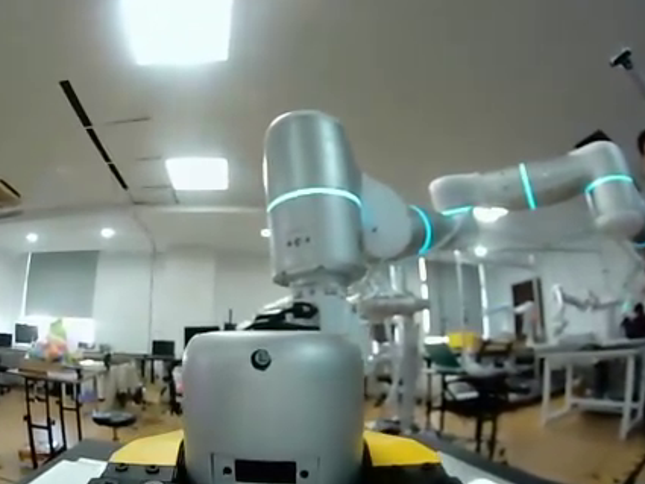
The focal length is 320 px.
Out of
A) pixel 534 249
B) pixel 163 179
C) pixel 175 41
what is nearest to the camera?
pixel 175 41

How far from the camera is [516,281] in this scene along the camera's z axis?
5227 mm

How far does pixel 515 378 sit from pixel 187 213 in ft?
16.969

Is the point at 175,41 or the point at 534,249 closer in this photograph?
the point at 175,41

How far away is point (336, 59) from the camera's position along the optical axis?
75.56 inches

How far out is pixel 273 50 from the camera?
5.895 ft

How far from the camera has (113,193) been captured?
3.149 metres

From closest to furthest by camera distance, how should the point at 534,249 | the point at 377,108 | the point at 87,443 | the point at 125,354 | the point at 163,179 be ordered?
the point at 87,443
the point at 377,108
the point at 163,179
the point at 125,354
the point at 534,249

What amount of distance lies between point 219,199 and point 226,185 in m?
0.351

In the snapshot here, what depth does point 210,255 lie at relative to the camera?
4.727 meters

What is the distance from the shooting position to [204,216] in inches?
152.71

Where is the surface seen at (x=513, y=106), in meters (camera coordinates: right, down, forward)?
(1.632, -1.205, 2.210)

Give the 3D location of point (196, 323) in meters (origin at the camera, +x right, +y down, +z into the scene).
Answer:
(-1.822, 1.164, 4.301)

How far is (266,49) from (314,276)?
1.988 metres

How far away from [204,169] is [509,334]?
16.883ft

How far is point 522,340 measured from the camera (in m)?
4.489

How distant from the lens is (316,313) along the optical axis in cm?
27.3

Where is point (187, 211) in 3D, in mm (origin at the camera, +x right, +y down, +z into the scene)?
(-1633, -414, 3701)

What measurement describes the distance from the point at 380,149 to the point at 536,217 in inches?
116.80

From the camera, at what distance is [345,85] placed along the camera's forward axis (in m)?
2.171

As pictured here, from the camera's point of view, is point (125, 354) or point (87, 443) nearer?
point (87, 443)

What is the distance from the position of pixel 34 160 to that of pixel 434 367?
13.354ft

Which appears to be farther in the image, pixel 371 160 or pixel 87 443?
pixel 371 160
